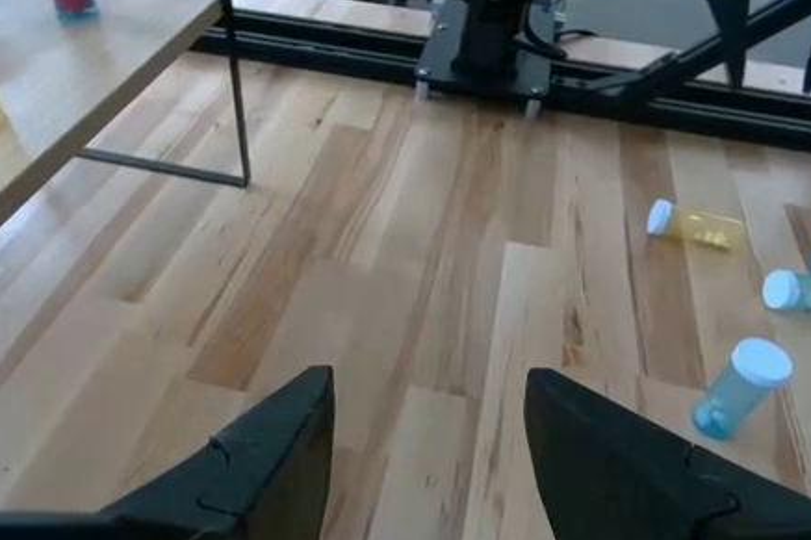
Query: Of the statements the small yellow bottle @ (682, 223) is nearer or the white cap @ (759, 359) is nearer, regarding closeness to the lens, which one is an error?
Result: the small yellow bottle is nearer
Query: If the white cap @ (759, 359) were shoved to the right across the picture, would it head toward the edge or the middle?
Result: the edge
